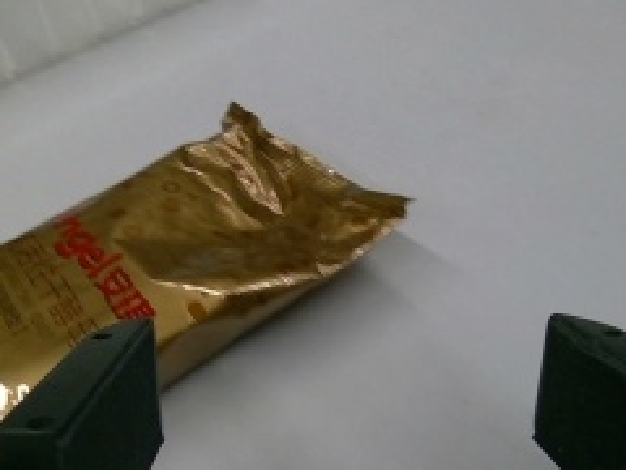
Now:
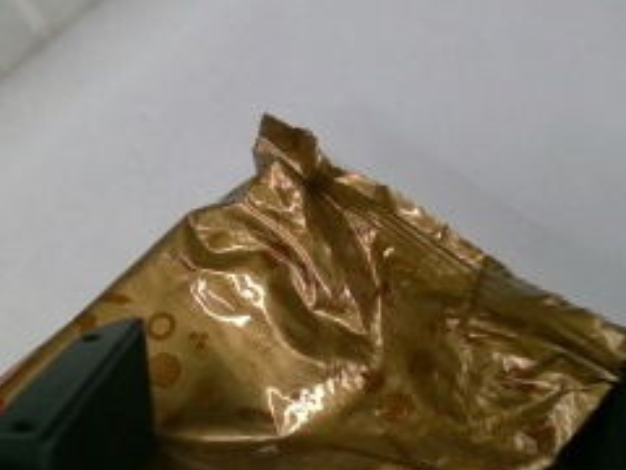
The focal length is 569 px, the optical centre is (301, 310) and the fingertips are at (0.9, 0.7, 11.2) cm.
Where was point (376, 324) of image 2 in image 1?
[288, 210]
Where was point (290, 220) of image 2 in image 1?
[245, 154]
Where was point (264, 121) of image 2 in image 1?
[231, 106]
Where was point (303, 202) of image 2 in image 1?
[251, 148]
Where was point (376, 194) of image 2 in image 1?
[291, 150]
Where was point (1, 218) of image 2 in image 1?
[21, 160]
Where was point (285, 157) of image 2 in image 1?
[242, 125]
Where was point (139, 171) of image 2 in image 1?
[130, 142]
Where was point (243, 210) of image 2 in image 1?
[218, 145]
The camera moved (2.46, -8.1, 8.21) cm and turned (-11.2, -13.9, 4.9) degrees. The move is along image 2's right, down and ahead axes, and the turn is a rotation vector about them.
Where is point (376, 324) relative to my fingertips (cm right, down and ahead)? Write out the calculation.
In image 1: (288, 210)
Lens distortion: small
Without the rotation = (288, 210) rotated by (11.2, 13.9, -4.9) degrees = (417, 81)
Disparity in y = 81 - 324 = -243 px
Pixels from centre = 81 - 310 = -229 px
Depth = (focal length × move down - pixels from centre × move ahead) / disparity = (569 × (-8.1) - (-229) × 8.21) / (-243) = (-4608.9 - (-1880.09)) / (-243) = -2728.81 / (-243) = 11.2 cm
Right of the camera = (x - centre x) × depth / focal length = (376 - 301) × 11.2 / 569 = 1.5 cm
Down from the camera = (y - centre y) × depth / focal length = (324 - 310) × 11.2 / 569 = 0.3 cm
From the fingertips = (right, down, depth) - fingertips = (1.5, 0.3, 11.2) - (0.9, 0.7, 11.2) = (0.6, -0.4, 0.0) cm
Between the fingers? yes
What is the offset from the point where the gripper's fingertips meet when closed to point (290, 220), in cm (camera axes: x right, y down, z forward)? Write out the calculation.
In image 1: (245, 154)
Lens distortion: small
Without the rotation = (245, 154) rotated by (11.2, 13.9, -4.9) degrees = (366, 25)
Disparity in y = 25 - 220 = -195 px
Pixels from centre = 25 - 310 = -285 px
Depth = (focal length × move down - pixels from centre × move ahead) / disparity = (569 × (-8.1) - (-285) × 8.21) / (-195) = (-4608.9 - (-2339.85)) / (-195) = -2269.05 / (-195) = 11.6 cm
Right of the camera = (x - centre x) × depth / focal length = (290 - 301) × 11.6 / 569 = -0.2 cm
Down from the camera = (y - centre y) × depth / focal length = (220 - 310) × 11.6 / 569 = -1.8 cm
From the fingertips = (right, down, depth) - fingertips = (-0.2, -1.8, 11.6) - (0.9, 0.7, 11.2) = (-1.1, -2.5, 0.4) cm
Between the fingers? no
